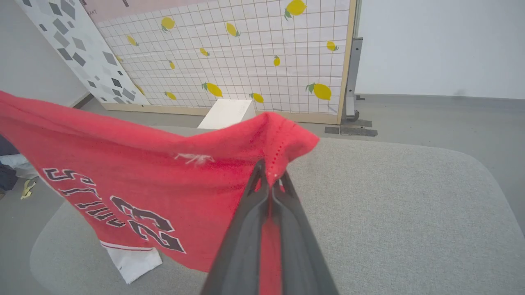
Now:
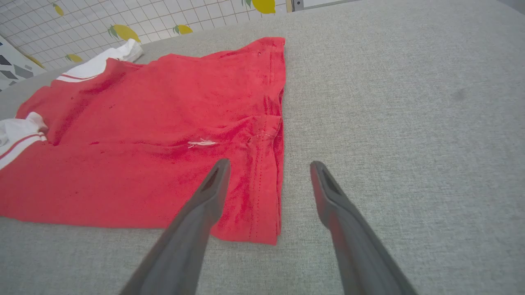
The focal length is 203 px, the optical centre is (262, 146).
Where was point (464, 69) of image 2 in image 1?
[430, 234]
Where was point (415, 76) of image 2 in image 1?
[399, 231]
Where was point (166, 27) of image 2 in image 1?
[244, 92]
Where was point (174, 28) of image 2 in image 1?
[250, 94]
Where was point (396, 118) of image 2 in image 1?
[380, 255]
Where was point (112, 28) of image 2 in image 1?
[205, 84]
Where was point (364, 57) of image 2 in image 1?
[375, 207]
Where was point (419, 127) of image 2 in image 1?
[391, 264]
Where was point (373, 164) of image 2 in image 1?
[362, 278]
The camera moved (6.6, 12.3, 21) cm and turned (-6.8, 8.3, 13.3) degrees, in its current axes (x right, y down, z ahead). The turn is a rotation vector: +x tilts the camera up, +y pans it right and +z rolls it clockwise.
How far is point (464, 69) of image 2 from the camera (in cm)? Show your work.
Match in image 1: (430, 234)
Lens distortion: too large to triangulate
Estimated depth ≈ 19.2 cm
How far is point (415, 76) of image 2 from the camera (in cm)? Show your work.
Match in image 1: (399, 231)
Lens distortion: small
With the camera's turn undone = (399, 231) rotated by (6.8, -8.3, -13.3) degrees = (368, 172)
Shift in y = 172 - 76 = 96 px
Pixels from centre = 172 - 146 = 26 px
Depth = (focal length · move down - pixels from centre · move ahead) / shift = (203 · 12.3 - 26 · 21) / 96 = (2496.9 - 546) / 96 = 1950.9 / 96 = 20.3 cm
